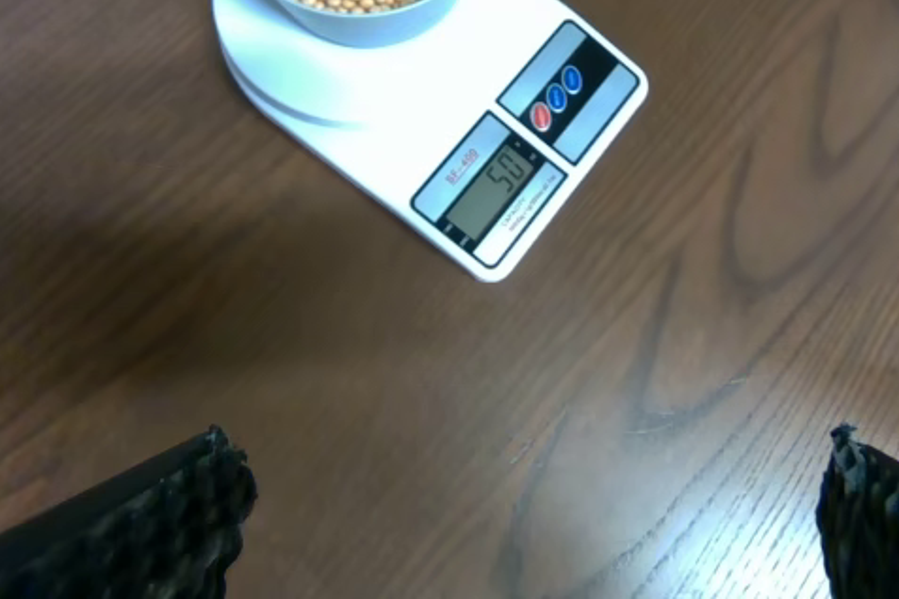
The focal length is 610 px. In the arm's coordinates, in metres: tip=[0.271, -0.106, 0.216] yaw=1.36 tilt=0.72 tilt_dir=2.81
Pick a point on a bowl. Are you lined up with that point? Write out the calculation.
Bowl: at (370, 31)
Going straight down, the gripper lands at: (488, 436)
Gap right in the picture ≈ -0.062 m
Gap up in the picture ≈ 0.182 m
Picture right, in the arm's axes = (cos(yaw), sin(yaw)) = (cos(1.36), sin(1.36)) = (0.209, 0.978)
Picture up, in the arm's axes = (-sin(yaw), cos(yaw)) = (-0.978, 0.209)
Move = gap right × picture right + gap up × picture up = -0.062 × (0.209, 0.978) + 0.182 × (-0.978, 0.209) = (-0.191, -0.023) m
Target = tip + move = (0.271, -0.106) + (-0.191, -0.023) = (0.080, -0.129) m
Distance to move = √((-0.191)² + (-0.023)²) = 0.192 m
Lined up (within 0.02 m)? 0.192 ≥ 0.02, so no
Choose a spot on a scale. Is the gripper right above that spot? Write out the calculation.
Scale: at (466, 119)
Going straight down, the gripper lands at: (488, 436)
Gap right in the picture ≈ -0.017 m
Gap up in the picture ≈ 0.163 m
Picture right, in the arm's axes = (cos(yaw), sin(yaw)) = (cos(1.36), sin(1.36)) = (0.209, 0.978)
Picture up, in the arm's axes = (-sin(yaw), cos(yaw)) = (-0.978, 0.209)
Move = gap right × picture right + gap up × picture up = -0.017 × (0.209, 0.978) + 0.163 × (-0.978, 0.209) = (-0.163, 0.017) m
Target = tip + move = (0.271, -0.106) + (-0.163, 0.017) = (0.108, -0.089) m
Distance to move = √((-0.163)² + 0.017²) = 0.164 m
Lined up (within 0.02 m)? 0.164 ≥ 0.02, so no
